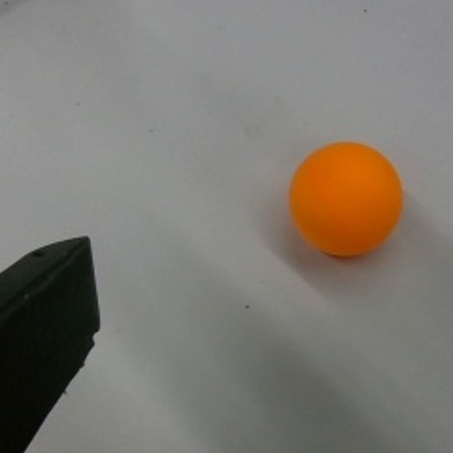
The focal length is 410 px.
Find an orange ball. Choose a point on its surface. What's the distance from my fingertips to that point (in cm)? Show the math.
Where the fingertips would meet: at (292, 250), depth ≈ 11.2 cm
Orange ball: at (346, 199), depth ≈ 13.0 cm
Ahead = object depth - fingertip depth = 13.0 - 11.2 = 1.8 cm
Right of the fingertips ≈ 1.9 cm
Down from the fingertips ≈ -1.5 cm
Distance = √(ahead² + right² + down²) = √(1.8² + 1.9² + (-1.5)²) = 3.0 cm
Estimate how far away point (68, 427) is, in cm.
13.3
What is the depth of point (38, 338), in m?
0.066
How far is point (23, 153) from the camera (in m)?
0.174
